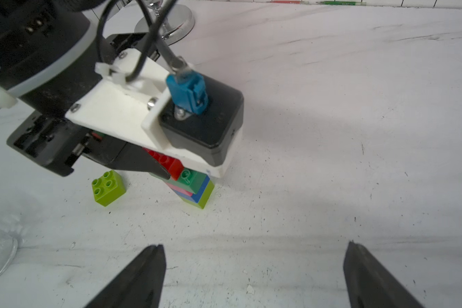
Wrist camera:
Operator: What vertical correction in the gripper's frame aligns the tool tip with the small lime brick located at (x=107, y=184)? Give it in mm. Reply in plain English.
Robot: The gripper's vertical error to the small lime brick located at (x=107, y=184), expressed in its own frame, is 116 mm down.
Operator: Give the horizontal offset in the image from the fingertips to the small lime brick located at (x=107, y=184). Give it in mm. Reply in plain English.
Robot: The left/right displacement of the small lime brick located at (x=107, y=184) relative to the tool tip is 197 mm left.
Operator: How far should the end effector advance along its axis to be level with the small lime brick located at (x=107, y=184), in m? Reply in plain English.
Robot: Along the tool axis, the small lime brick located at (x=107, y=184) sits beyond the tool tip by 0.179 m.
